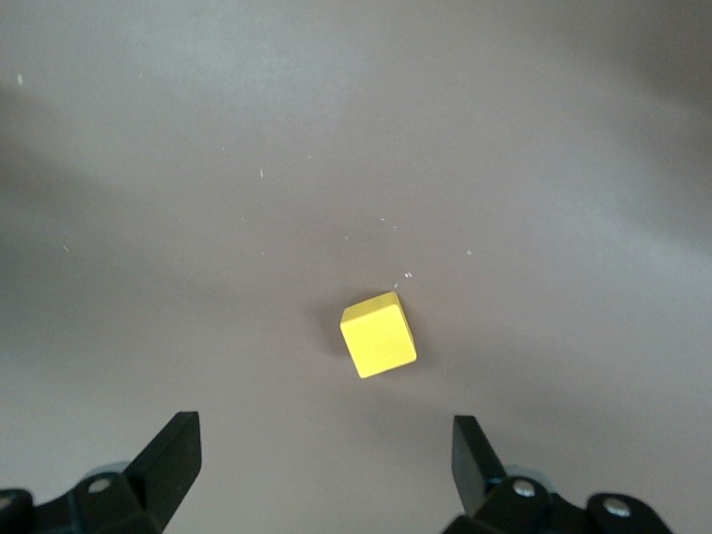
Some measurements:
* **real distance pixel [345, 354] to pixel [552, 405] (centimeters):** 19.7
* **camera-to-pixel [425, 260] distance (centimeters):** 37.9
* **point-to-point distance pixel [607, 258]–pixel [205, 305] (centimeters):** 36.1
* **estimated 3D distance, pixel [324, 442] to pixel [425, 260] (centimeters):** 19.9
